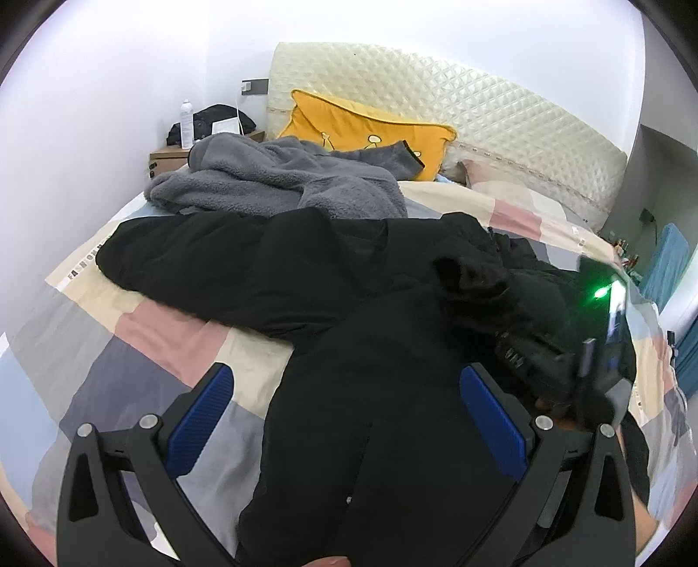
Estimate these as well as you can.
depth from camera for the quilted cream headboard at (502, 122)
799 mm
From this vantage point, how far off is the black coat at (244, 271)?
316 mm
Hey, which is nearer the camera, the bedside table at (168, 158) or the grey fleece garment at (279, 183)?
The grey fleece garment
